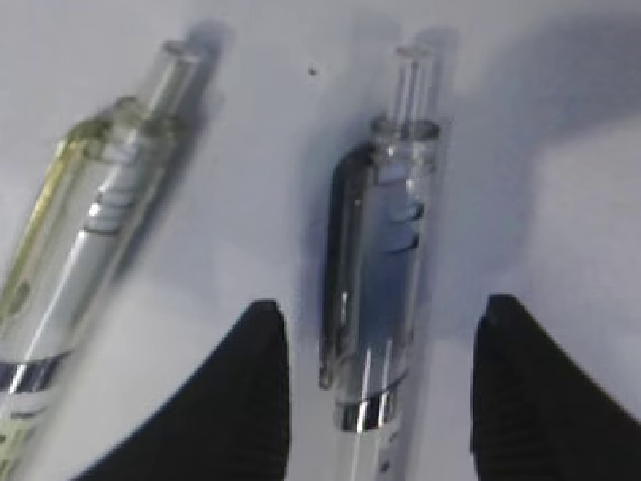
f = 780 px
1. closer one? the dark-clip pen located at x=376, y=300 / point x=595, y=389
A. the dark-clip pen located at x=376, y=300 B. point x=595, y=389
B
2. Between point x=46, y=229 and the dark-clip pen located at x=376, y=300, what's the distance?
A. 0.17 m B. 0.03 m C. 0.05 m D. 0.09 m
C
3. So how far is point x=107, y=245 from point x=595, y=389?
A. 0.04 m B. 0.13 m C. 0.07 m
C
4. Depth reading at point x=226, y=110?
A. 0.26 m B. 0.12 m
B
5. Find the depth of point x=46, y=229.
A. 0.24 m B. 0.12 m C. 0.07 m D. 0.03 m
B
6. what depth is point x=35, y=335 at
A. 0.13 m B. 0.24 m C. 0.07 m D. 0.04 m
A
7. what is distance of point x=107, y=245 to the camera
A. 0.24 m B. 0.12 m
B
